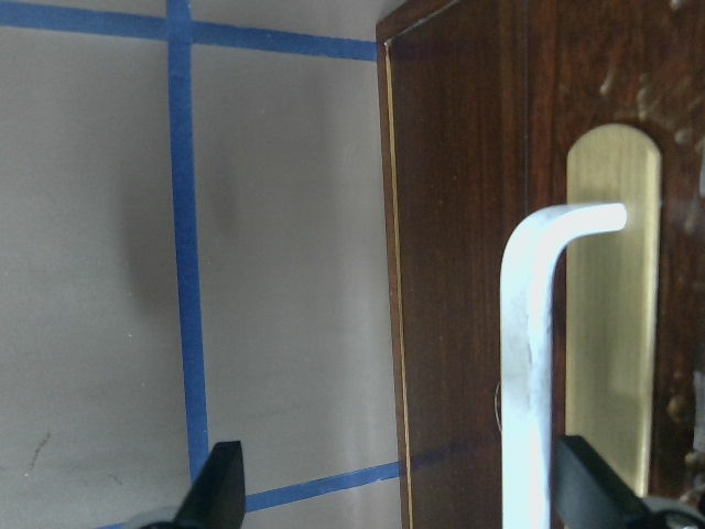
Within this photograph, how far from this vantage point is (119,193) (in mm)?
233

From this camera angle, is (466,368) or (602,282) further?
(466,368)

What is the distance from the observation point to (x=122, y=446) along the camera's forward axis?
247 mm

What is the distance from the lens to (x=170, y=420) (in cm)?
25.4

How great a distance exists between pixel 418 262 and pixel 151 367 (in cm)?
14.0

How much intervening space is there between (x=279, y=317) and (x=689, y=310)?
0.190 metres

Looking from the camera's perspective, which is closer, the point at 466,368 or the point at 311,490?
the point at 466,368

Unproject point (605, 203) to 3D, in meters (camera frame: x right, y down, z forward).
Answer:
(0.066, -0.017, 0.135)

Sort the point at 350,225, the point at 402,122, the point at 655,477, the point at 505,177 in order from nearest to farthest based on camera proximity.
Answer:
1. the point at 655,477
2. the point at 505,177
3. the point at 402,122
4. the point at 350,225

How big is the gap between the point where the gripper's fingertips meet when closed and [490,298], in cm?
7.4

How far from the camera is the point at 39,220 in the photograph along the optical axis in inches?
8.74

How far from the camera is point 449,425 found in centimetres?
24.7

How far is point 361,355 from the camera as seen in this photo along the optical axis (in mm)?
290

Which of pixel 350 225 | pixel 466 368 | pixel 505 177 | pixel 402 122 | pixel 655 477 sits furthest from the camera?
pixel 350 225

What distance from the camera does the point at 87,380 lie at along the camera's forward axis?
23.8 cm

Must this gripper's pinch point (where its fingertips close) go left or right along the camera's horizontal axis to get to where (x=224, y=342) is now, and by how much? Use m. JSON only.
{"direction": "left", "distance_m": 0.079}

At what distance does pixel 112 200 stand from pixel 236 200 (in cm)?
5.5

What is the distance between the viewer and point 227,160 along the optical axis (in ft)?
0.816

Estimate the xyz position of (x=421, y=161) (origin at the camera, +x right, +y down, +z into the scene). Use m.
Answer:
(0.031, -0.050, 0.241)

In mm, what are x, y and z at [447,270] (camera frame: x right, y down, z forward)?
(42, 2, 231)

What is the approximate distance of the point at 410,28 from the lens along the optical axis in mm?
236

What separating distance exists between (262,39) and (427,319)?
15.9cm

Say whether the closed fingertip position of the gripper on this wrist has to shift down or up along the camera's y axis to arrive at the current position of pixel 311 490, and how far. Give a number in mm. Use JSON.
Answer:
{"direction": "down", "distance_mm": 70}

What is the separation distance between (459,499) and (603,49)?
20.5cm

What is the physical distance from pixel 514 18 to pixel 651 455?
5.52 inches

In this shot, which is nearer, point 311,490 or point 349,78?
point 349,78

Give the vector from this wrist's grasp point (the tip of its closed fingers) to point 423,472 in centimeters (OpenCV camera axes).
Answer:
(2.5, 5.6, 12.1)
